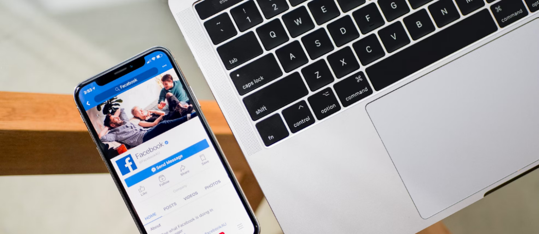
Input: What depth would a depth sensor at the camera report for the shift key at pixel (275, 96)? Use cm. Round it. Leave out the unit.
Output: 22
Input: Between the black key at pixel (431, 49) and the shift key at pixel (275, 96), how far is it? Use cm. Round it. Leave out the unit.
Output: 11
Input: Could you estimate how far the fn key at pixel (272, 130) is from the camera? Use cm. Round it. Leave out the unit.
Output: 22
Input: i need the depth for the black key at pixel (431, 49)
Use cm. Round it. Leave out the unit.
Output: 22
